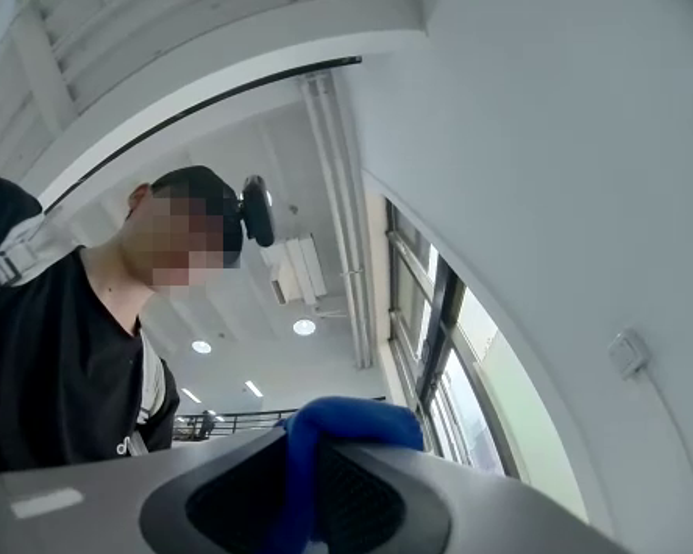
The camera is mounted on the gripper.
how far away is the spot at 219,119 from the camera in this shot Estimated at 263.4 centimeters.
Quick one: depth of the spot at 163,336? 439.4 centimeters from the camera.
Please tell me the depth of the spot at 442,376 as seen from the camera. The depth is 242.2 centimeters.
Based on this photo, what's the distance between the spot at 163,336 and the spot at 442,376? 568.8 centimeters or so.
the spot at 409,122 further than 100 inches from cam nope
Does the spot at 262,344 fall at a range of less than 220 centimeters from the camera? nope
